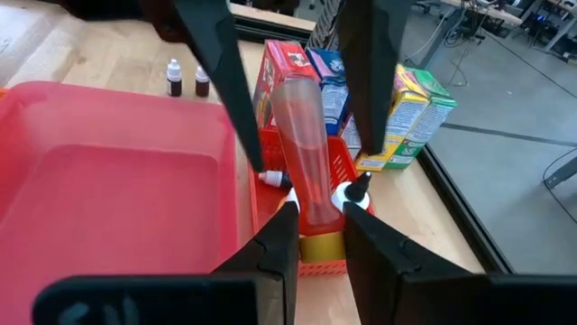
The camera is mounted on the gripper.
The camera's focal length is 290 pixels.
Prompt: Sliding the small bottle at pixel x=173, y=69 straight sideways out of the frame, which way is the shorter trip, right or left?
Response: left

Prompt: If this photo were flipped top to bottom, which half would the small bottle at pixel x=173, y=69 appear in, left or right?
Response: left

